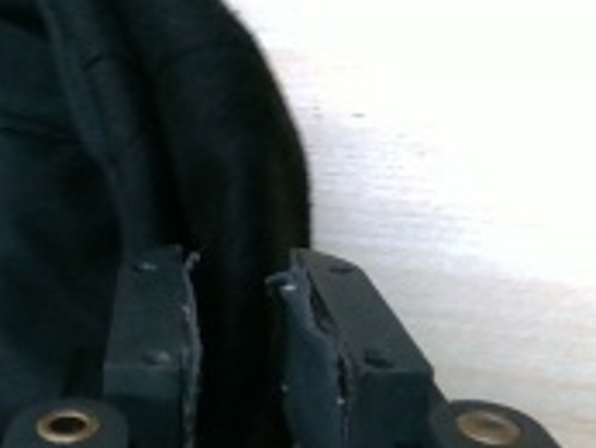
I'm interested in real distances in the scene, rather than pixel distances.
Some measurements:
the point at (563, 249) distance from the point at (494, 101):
3.9 cm
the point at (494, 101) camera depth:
18.8 cm
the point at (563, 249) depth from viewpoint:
17.4 cm
